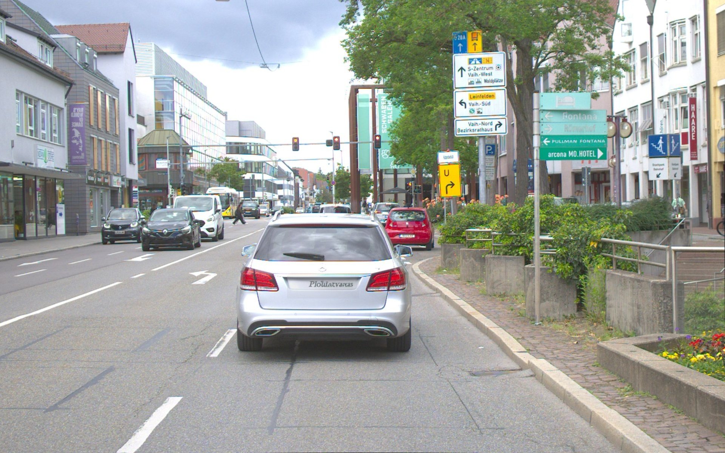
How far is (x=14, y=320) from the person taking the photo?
17.2 meters

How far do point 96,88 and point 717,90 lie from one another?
32809 mm

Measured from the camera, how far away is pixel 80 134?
70.8m

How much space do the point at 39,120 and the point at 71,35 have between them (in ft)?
52.8

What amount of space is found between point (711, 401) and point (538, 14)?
28983 millimetres

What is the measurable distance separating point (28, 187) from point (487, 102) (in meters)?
26.7

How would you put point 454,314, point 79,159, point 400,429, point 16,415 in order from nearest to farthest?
1. point 400,429
2. point 16,415
3. point 454,314
4. point 79,159

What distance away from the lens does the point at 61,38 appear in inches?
2787

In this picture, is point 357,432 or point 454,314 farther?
point 454,314

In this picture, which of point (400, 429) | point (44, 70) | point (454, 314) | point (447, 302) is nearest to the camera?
point (400, 429)

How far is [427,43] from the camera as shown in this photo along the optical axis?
1488 inches

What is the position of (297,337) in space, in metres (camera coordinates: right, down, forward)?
(-0.61, 1.11, 12.48)

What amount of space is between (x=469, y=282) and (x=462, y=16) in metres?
15.5

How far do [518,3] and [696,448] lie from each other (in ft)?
119

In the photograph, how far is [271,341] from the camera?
12.5 metres

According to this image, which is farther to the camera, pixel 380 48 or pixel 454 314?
pixel 380 48

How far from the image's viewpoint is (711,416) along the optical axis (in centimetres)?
821

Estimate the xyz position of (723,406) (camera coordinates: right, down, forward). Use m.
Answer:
(2.25, 1.14, 8.00)

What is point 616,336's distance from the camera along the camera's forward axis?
13.7 metres

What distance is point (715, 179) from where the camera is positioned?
73.1 m

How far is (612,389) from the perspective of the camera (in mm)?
10270

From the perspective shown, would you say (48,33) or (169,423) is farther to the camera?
(48,33)

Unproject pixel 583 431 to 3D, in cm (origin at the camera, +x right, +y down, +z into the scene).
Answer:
(154, 144, 893)
